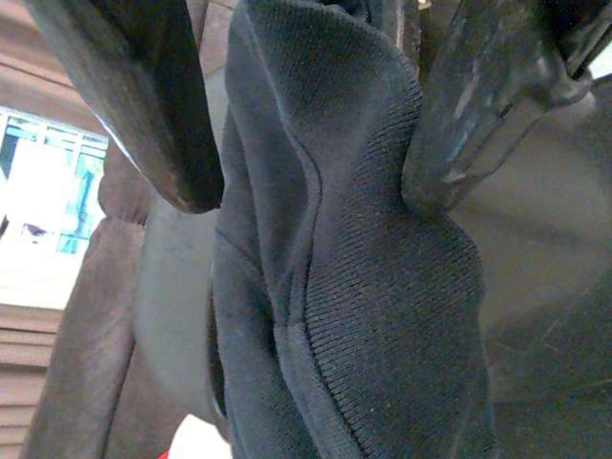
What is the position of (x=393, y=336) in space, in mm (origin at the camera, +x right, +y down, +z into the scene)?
(21, 24, 90)

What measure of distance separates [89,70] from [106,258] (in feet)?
3.185

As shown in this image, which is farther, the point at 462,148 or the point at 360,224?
the point at 360,224

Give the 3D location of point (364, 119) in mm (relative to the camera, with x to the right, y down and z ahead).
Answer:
(15, -29, 96)

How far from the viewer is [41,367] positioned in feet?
3.622

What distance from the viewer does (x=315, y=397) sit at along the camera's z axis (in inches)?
3.32

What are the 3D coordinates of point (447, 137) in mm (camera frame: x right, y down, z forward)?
(25, -17, 67)

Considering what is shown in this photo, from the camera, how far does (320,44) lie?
0.327ft

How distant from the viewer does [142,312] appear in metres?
0.420

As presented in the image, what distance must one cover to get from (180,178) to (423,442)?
82 mm

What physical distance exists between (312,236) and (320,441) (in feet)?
0.156

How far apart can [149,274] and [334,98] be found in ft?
1.242

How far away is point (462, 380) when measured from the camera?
3.87 inches

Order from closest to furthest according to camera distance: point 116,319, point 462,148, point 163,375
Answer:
point 462,148 < point 163,375 < point 116,319

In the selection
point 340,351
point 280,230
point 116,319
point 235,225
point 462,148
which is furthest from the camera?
point 116,319

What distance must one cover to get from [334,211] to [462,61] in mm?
44

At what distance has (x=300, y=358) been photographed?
8.8cm

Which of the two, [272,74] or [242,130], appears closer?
[272,74]

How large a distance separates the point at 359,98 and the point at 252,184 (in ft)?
0.159

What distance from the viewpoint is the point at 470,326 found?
102 mm

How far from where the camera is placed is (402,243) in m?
0.093

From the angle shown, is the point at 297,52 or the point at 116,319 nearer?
the point at 297,52

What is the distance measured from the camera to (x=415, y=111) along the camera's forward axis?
8.6 centimetres
